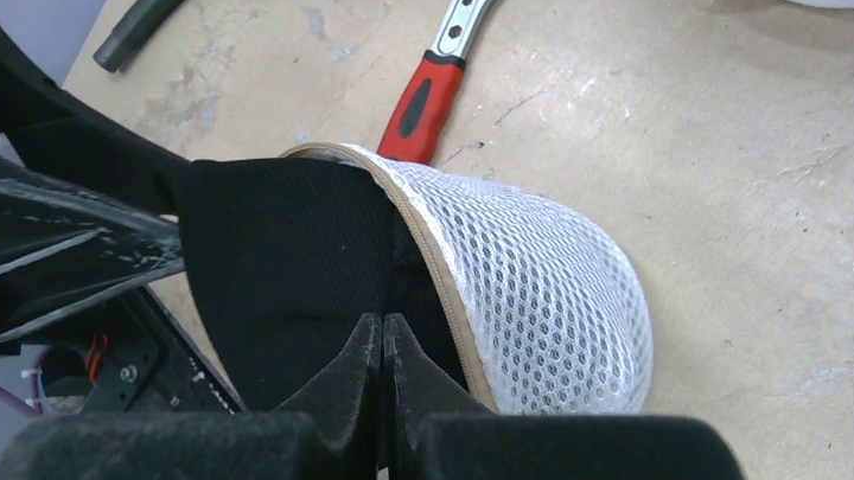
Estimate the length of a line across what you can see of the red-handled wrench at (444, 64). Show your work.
Real size ≈ 2.8 cm
Endpoints: (424, 55), (463, 73)
Apparent size = √((463 - 424)² + (73 - 55)²) = 43 px
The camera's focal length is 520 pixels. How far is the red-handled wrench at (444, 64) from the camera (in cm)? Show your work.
Distance = focal length · real size / apparent size = 520 · 2.8 / 43 = 33.9 cm
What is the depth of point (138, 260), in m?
0.181
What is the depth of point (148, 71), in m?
0.485
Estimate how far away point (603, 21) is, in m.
0.290
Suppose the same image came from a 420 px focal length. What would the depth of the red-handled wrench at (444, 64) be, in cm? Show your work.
Distance = focal length · real size / apparent size = 420 · 2.8 / 43 = 27.3 cm
